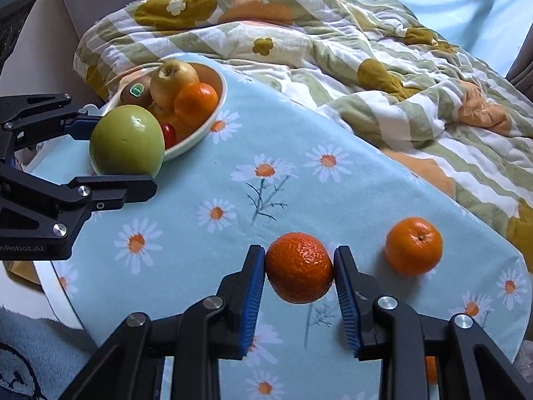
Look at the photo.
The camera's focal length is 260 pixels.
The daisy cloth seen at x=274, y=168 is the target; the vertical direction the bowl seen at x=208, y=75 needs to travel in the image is down.
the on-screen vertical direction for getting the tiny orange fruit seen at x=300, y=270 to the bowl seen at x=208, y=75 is up
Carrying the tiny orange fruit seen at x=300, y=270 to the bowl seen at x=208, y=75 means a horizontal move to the left in the frame.
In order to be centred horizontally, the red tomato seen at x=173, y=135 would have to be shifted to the right.
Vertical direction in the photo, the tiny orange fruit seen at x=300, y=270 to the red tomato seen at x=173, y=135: up.
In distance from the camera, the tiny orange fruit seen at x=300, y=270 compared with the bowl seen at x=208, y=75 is closer.
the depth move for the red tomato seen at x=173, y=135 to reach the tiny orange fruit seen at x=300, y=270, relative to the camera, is closer
